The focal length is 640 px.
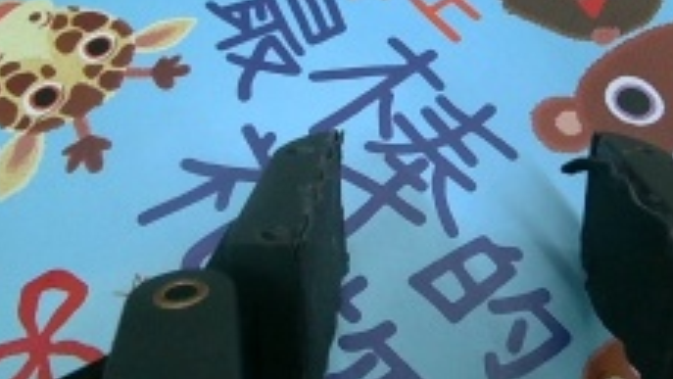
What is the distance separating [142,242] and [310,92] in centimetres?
4.2

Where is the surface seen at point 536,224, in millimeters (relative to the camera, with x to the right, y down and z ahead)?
(35, 6, 110)

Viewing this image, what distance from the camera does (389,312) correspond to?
0.346ft

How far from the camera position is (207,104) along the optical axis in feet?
0.42

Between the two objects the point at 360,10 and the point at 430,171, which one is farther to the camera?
the point at 360,10

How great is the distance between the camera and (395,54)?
0.427ft

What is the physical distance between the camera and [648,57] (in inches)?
4.88

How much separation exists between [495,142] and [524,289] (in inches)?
1.14

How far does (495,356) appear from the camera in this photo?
10.0 centimetres

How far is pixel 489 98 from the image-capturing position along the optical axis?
12.3cm

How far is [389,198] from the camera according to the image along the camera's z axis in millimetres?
115

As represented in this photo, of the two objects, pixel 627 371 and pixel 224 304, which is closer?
pixel 224 304

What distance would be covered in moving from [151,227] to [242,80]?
34 mm

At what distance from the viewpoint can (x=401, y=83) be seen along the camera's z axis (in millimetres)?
127

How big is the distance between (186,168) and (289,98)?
0.078ft

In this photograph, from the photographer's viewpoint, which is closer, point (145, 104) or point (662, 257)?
point (662, 257)

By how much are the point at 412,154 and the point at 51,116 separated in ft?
0.23

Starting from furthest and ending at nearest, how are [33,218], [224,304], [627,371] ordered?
[33,218], [627,371], [224,304]

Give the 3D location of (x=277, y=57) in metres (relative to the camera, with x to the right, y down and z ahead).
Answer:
(-0.012, -0.027, 0.133)

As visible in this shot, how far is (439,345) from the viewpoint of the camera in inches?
4.03

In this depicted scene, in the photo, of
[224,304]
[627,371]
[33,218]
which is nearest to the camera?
[224,304]

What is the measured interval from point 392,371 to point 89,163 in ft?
0.22

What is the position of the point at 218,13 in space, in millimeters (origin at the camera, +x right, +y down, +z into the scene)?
(-25, -38, 140)
